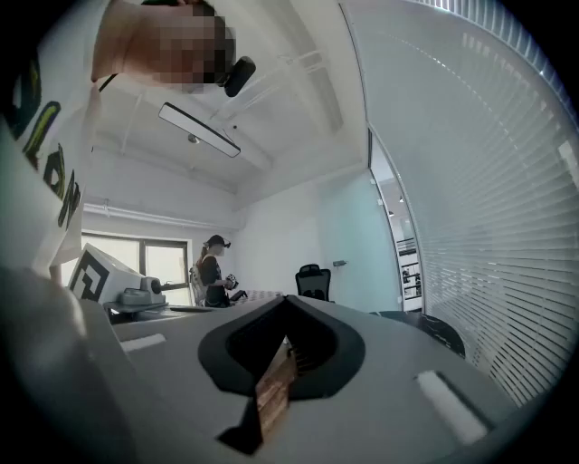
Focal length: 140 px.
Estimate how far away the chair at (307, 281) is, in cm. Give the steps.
Actual size ~ 49.9 cm
Edge pixels: (295, 280), (330, 283)
Apparent size = sqrt((330 - 295)**2 + (283 - 280)**2) = 35 px
Depth = focal length * actual size / apparent size = 140 * 49.9 / 35 = 199.6 cm
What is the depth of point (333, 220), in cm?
209.4
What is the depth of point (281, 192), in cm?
266.2
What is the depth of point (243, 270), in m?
2.915
